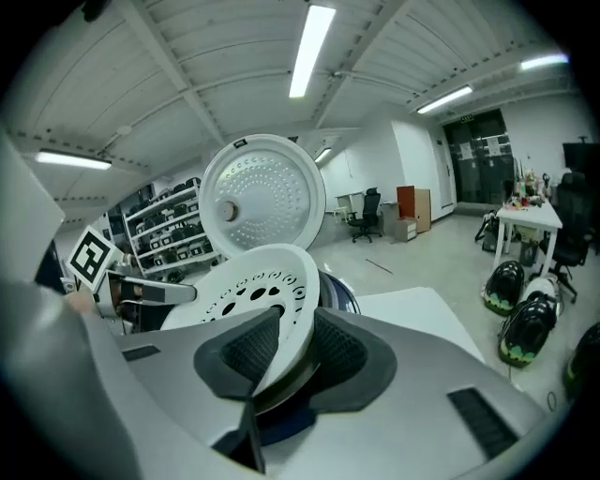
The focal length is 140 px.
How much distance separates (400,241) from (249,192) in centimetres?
290.1

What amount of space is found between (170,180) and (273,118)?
331.8cm

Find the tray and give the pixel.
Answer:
(253,285)

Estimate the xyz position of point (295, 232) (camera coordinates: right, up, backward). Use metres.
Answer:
(-0.003, 0.008, -0.269)

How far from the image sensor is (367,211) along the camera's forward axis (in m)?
2.858

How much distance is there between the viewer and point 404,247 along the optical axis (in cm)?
204.4

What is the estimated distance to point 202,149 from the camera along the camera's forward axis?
2.319 m

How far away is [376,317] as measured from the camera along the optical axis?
1.061 feet

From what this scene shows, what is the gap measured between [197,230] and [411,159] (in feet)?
14.580

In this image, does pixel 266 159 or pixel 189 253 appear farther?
pixel 189 253

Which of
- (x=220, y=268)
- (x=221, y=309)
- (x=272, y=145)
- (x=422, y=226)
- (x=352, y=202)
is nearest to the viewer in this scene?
(x=221, y=309)

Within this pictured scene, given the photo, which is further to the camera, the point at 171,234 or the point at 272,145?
the point at 171,234

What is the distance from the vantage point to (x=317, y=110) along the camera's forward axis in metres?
2.239

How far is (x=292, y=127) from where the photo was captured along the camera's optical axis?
2591mm

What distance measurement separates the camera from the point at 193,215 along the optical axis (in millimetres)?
2272

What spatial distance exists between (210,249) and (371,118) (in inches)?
173.07

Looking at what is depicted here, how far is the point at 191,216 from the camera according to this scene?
2293mm

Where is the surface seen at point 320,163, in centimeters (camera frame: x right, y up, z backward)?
(84.2, 272.9, -485.2)
